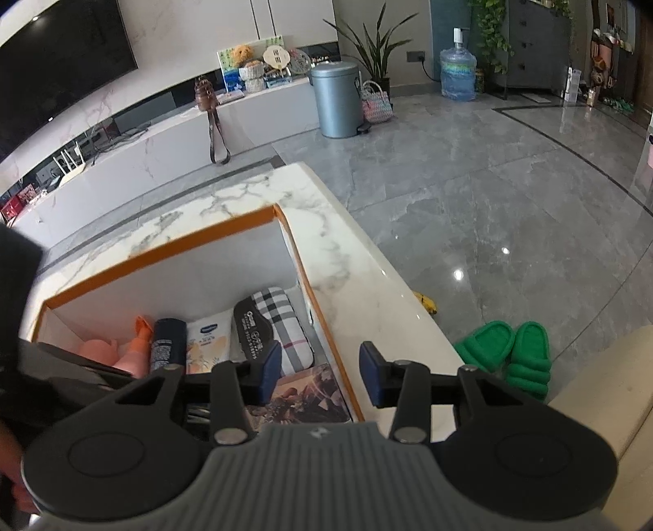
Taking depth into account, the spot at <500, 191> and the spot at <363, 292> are 1.084 m apart.
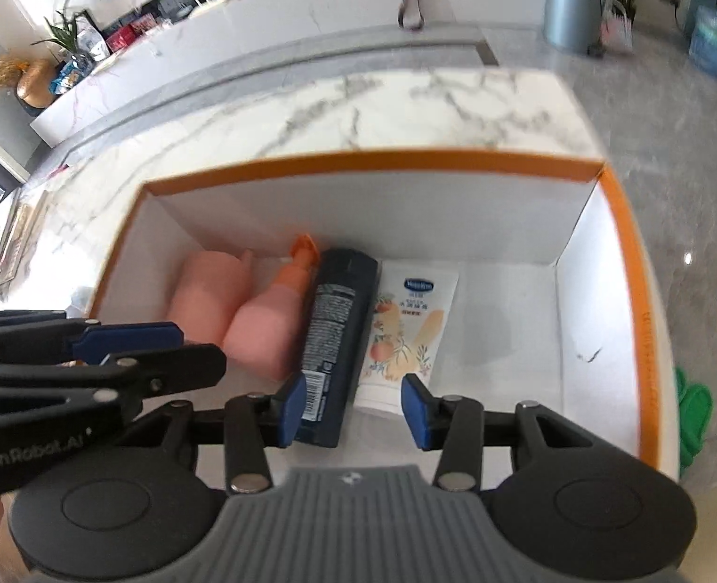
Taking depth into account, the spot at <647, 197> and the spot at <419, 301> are 0.911 m apart.
